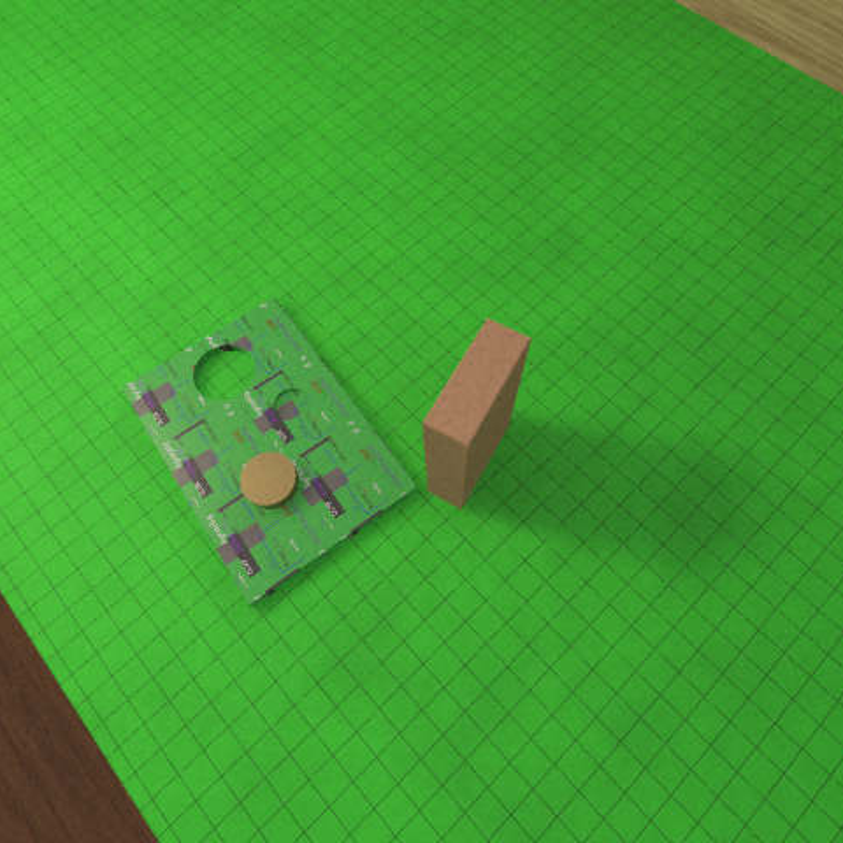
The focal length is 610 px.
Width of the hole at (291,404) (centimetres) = 2.4
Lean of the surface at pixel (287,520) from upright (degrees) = 90
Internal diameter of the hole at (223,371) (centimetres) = 4.4
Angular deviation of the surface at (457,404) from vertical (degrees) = 90
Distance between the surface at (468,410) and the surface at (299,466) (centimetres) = 15.3
